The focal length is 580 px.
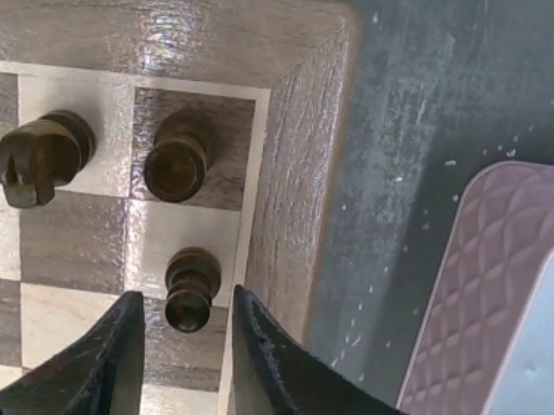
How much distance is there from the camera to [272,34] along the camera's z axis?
0.468 feet

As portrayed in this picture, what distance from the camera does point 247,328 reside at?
11.6 cm

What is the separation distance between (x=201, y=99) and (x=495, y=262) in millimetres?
86

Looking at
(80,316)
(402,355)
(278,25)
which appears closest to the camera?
(278,25)

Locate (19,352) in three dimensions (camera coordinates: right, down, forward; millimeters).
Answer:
(-79, 44, 168)

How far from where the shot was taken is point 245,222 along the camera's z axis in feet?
0.517

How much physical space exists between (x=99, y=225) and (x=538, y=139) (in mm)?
130

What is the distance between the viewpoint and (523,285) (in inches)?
5.59

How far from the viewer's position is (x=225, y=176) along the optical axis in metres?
0.153

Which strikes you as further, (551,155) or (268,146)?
(551,155)

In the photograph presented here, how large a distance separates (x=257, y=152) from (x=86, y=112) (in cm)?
4.6

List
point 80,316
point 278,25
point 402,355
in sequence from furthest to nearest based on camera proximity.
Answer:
1. point 402,355
2. point 80,316
3. point 278,25

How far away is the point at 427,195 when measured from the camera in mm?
184

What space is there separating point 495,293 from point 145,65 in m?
0.105

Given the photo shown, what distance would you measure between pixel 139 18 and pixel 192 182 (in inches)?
1.85

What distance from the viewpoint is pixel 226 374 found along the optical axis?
0.173m

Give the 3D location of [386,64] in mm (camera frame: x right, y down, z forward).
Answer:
(31, -41, 171)

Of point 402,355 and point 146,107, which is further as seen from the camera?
point 402,355

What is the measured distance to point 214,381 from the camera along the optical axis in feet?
0.570

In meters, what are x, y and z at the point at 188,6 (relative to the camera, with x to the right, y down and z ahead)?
(-0.022, -0.048, 0.139)

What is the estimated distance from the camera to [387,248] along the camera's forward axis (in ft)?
0.623

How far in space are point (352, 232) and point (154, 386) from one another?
7.8 cm

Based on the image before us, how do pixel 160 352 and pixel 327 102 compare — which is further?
pixel 160 352
